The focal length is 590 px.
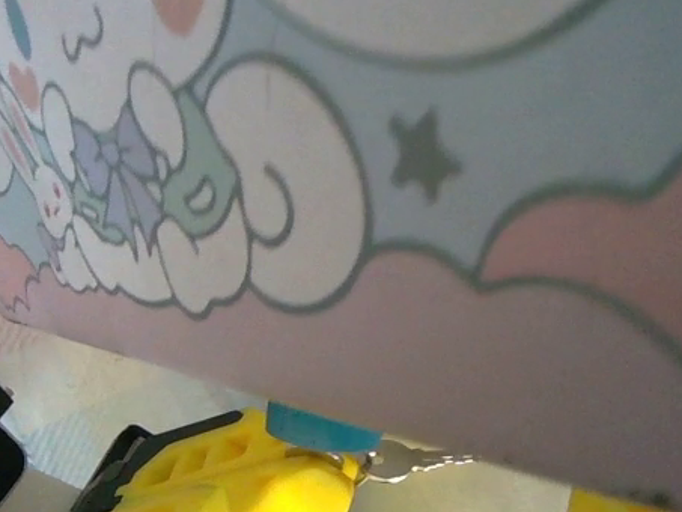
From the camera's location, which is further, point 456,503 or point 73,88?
point 456,503

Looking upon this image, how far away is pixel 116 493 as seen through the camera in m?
0.164

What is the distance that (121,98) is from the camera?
0.067m

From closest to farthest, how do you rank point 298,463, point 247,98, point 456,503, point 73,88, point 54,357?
point 247,98 < point 73,88 < point 298,463 < point 456,503 < point 54,357

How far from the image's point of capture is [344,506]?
13.6 cm

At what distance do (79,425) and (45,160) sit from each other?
0.390 meters

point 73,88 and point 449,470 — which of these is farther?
point 449,470

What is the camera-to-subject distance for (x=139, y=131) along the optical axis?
2.64 inches

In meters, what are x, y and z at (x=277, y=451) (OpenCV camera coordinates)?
(-0.015, 0.048, 0.144)

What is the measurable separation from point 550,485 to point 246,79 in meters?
0.118

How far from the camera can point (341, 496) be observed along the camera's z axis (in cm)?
13.6

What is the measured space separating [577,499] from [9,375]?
1.903 ft

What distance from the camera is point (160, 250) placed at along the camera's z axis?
0.072 meters

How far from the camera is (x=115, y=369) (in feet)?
1.083

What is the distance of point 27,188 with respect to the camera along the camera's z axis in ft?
0.316

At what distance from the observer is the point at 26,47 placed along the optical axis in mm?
81

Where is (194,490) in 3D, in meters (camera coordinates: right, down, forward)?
(-0.021, 0.035, 0.087)

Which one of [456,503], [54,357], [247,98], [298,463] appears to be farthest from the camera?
[54,357]

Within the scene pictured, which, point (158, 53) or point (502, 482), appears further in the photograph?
point (502, 482)

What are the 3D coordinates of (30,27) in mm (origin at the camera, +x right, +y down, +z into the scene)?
(-38, -28, 78)

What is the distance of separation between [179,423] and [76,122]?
234mm

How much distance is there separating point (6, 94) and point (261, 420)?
101 mm

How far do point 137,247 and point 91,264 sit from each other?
0.055ft
